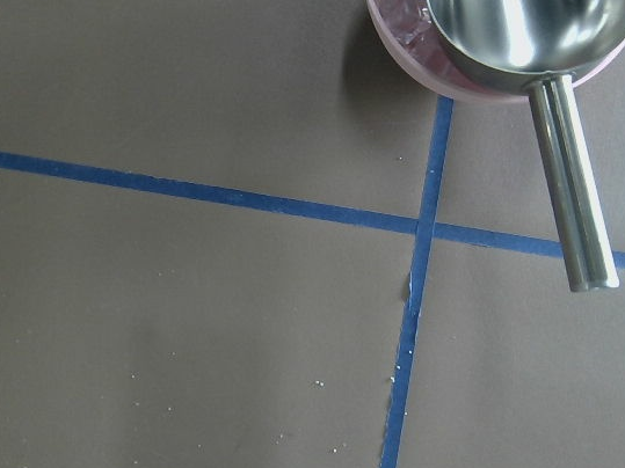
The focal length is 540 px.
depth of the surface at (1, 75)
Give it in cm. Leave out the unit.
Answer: 33.8
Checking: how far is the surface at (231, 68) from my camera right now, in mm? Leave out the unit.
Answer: 336
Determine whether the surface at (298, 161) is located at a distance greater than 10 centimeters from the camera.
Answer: Yes.
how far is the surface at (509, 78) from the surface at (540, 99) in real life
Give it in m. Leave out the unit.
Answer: 0.017
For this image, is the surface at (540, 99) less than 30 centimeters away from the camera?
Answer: Yes.
